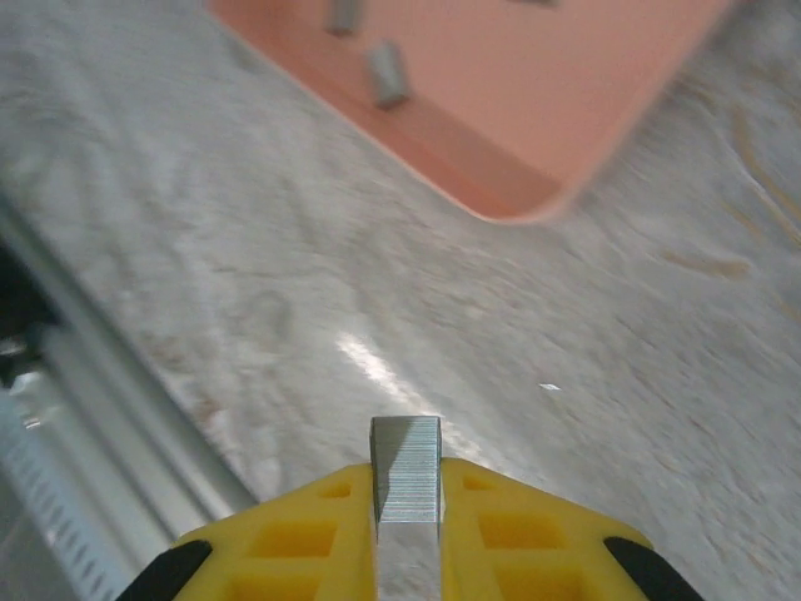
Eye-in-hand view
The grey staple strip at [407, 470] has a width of 1.2 centimetres.
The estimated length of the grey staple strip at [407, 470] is 2.0 centimetres.
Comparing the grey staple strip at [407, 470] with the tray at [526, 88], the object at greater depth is the tray.
